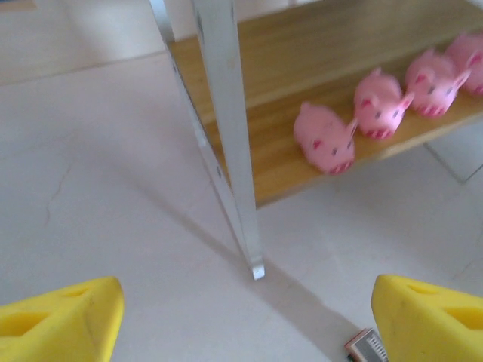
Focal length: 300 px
> Moving sideways, through which edge could the loose car leave the frame after the shorter trip: right or left?
right
> Within the frame, could more equal-width items be lined up side by side to the left of the loose car than to its right?
yes
